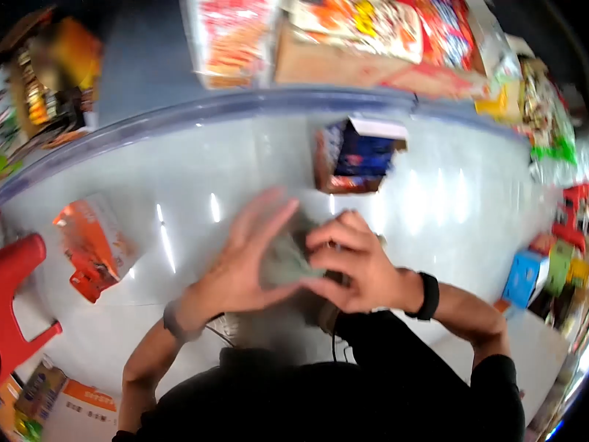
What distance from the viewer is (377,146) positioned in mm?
375

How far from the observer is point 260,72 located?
0.22 metres

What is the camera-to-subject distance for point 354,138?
0.35 m

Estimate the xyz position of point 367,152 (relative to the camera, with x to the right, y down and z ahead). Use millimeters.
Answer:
(130, -122, 376)

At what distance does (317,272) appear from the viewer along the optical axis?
0.23 metres

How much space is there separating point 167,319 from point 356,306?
24.1cm

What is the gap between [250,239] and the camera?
23.9cm

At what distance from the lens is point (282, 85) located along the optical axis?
0.27 m

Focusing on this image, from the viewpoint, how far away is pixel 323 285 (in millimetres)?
229

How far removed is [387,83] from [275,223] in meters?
0.26

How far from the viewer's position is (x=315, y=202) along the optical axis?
49.6 centimetres

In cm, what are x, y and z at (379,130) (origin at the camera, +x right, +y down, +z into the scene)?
(13.3, -13.8, 31.1)

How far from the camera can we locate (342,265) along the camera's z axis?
0.21 meters

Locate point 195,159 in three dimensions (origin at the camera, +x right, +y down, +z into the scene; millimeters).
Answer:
(-194, -122, 404)
